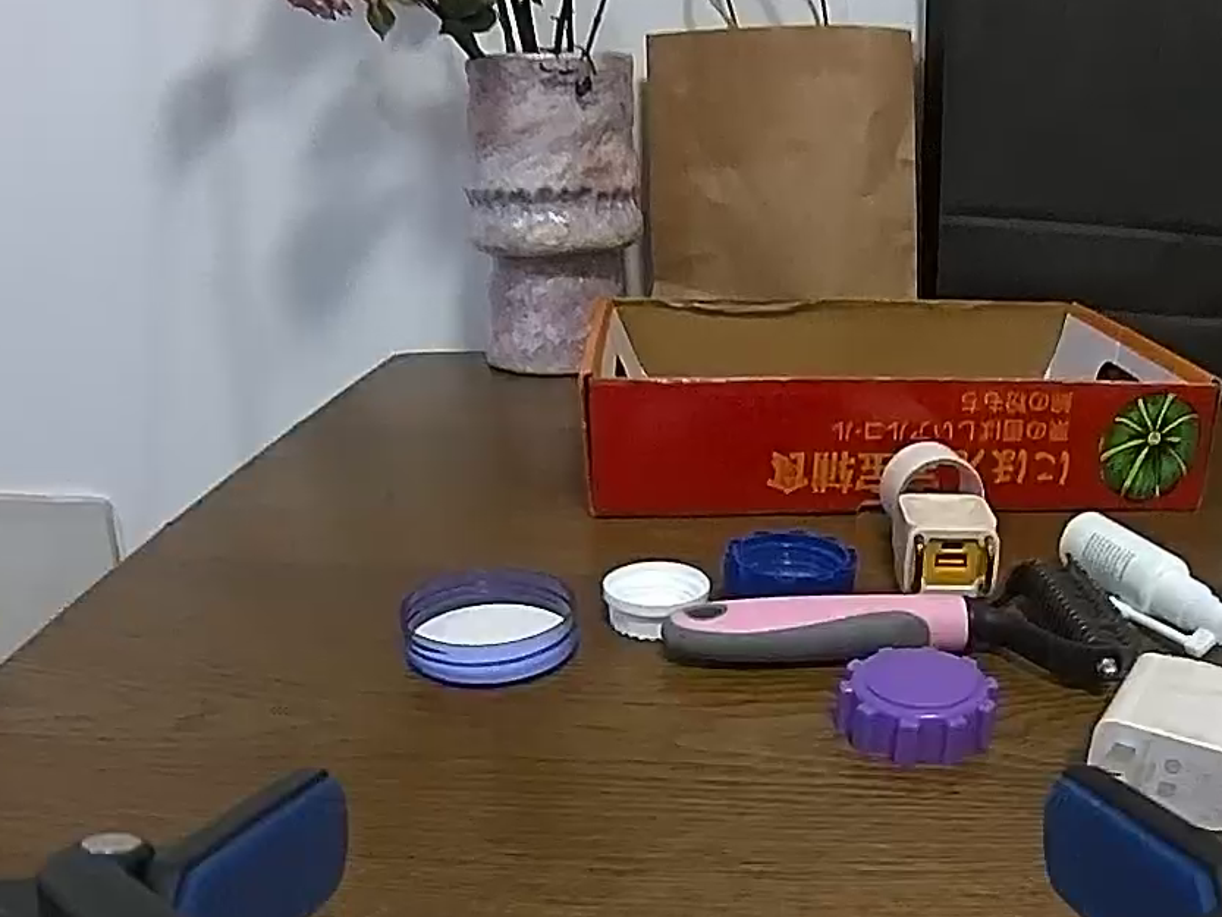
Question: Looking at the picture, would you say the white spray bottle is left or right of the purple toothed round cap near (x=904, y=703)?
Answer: right

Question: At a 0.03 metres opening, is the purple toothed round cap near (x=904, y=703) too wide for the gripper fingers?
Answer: Yes

